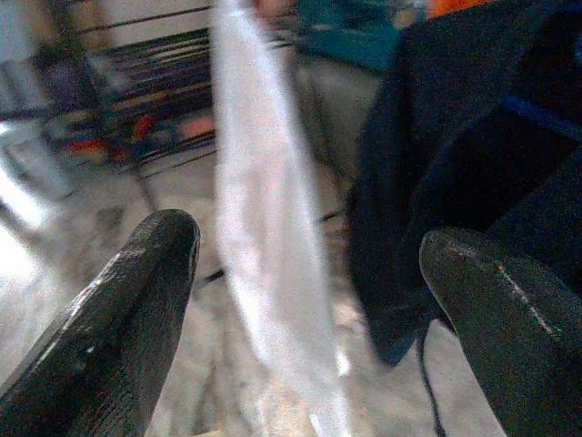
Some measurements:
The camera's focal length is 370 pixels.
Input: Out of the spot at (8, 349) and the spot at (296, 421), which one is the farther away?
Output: The spot at (8, 349)
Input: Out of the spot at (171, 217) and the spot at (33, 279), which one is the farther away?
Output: The spot at (33, 279)
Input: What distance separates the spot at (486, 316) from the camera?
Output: 0.075 metres
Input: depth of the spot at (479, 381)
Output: 0.081 metres
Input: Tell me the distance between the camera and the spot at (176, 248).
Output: 0.081 metres
